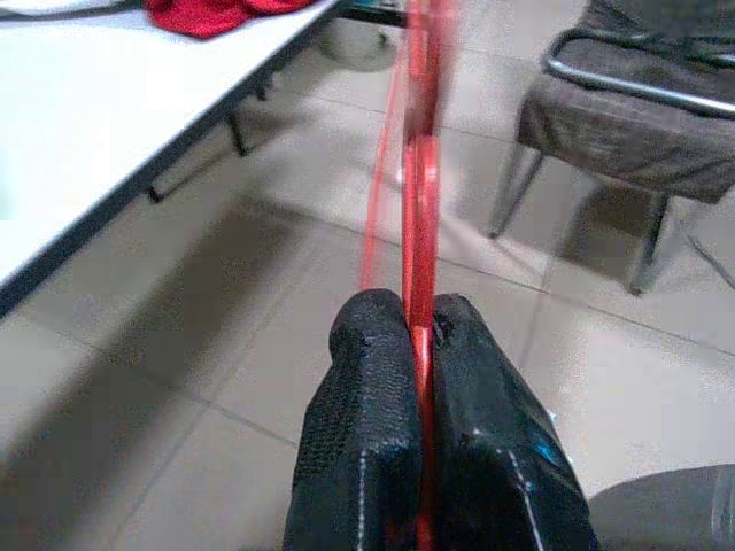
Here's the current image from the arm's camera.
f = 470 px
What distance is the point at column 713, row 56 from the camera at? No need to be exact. 91 centimetres
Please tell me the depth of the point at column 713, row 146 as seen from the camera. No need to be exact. 83 centimetres
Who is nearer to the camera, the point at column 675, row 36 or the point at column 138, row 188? the point at column 138, row 188
